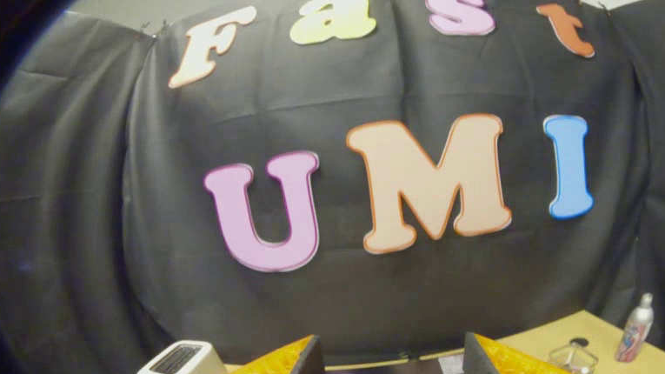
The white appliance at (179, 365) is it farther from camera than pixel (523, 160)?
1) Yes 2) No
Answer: 2
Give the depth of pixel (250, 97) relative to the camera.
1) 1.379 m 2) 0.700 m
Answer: 2
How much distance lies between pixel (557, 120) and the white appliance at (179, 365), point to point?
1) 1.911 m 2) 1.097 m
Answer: 2
